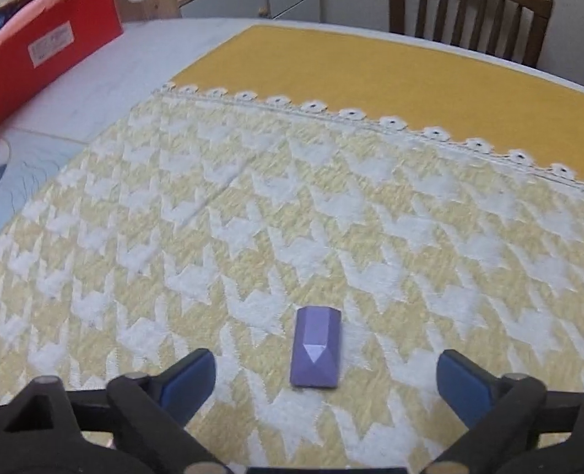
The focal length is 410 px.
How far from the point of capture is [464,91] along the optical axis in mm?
345

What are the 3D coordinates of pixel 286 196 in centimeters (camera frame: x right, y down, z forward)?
(-0.4, -2.7, 27.1)

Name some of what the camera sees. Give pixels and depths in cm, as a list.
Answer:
- purple faceted block (317, 348): 18.1 cm
- red box (33, 48): 44.9 cm

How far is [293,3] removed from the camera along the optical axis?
92.7cm

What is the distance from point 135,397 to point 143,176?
10.00 inches

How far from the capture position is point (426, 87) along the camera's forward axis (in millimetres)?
352

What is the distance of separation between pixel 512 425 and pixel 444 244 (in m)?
0.18

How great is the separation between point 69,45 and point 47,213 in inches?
14.47

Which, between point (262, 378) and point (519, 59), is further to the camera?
point (519, 59)

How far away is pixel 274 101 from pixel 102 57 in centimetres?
34.8

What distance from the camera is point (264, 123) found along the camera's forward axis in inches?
13.07

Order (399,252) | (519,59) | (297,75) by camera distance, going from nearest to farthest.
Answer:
(399,252) < (297,75) < (519,59)

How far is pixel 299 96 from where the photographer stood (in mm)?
357

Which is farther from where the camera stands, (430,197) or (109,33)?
(109,33)

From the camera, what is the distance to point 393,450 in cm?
15.9

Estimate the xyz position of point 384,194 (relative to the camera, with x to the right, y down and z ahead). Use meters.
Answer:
(0.060, -0.029, 0.264)

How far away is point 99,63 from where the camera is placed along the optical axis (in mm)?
510

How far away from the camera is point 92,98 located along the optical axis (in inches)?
16.95
